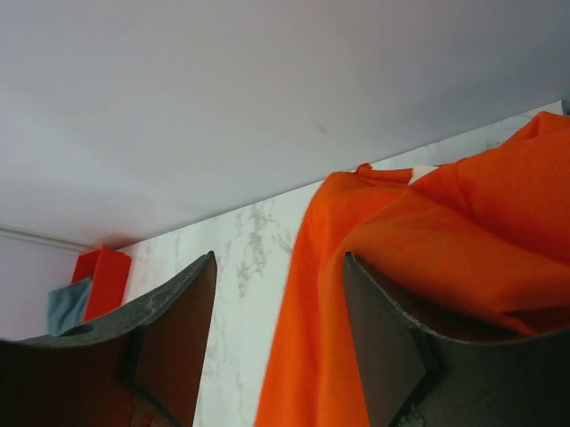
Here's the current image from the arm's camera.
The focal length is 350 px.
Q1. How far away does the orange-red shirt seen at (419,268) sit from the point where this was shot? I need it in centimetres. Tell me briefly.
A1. Its depth is about 11.6 cm.

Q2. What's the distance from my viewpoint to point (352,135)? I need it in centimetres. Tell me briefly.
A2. Around 31.6 cm.

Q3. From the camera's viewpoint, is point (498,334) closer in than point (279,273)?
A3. yes

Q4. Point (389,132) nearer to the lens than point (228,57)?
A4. no

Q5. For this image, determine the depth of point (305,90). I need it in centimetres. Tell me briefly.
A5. Its depth is about 26.3 cm.

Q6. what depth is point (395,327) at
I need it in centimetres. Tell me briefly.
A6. Around 8.3 cm.

